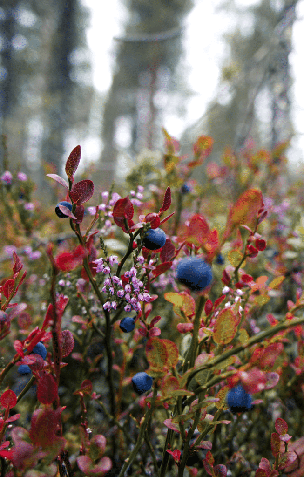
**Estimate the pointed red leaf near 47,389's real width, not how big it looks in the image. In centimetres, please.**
about 0.7 centimetres

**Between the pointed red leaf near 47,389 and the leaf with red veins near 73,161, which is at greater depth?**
the leaf with red veins

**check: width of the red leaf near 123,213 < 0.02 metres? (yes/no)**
yes

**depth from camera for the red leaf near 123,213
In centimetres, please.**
about 13.0 centimetres

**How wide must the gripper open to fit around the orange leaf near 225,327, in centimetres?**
about 0.8 centimetres

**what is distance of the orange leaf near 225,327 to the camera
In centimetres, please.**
about 12.1 centimetres

